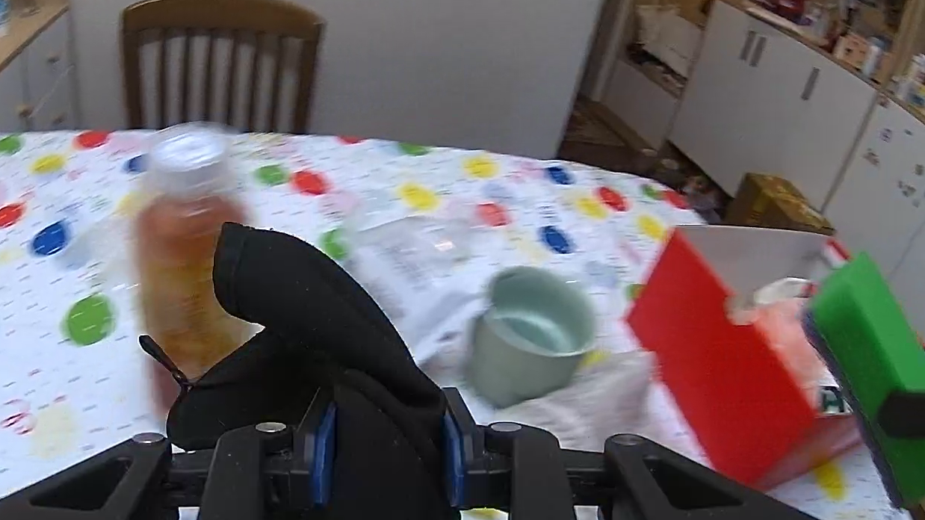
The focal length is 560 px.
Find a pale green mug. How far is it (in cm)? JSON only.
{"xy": [535, 357], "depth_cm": 33.7}
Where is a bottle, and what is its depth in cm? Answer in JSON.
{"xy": [187, 209], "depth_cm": 24.1}
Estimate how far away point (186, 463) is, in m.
0.094
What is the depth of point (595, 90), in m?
3.121
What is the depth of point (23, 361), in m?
0.340
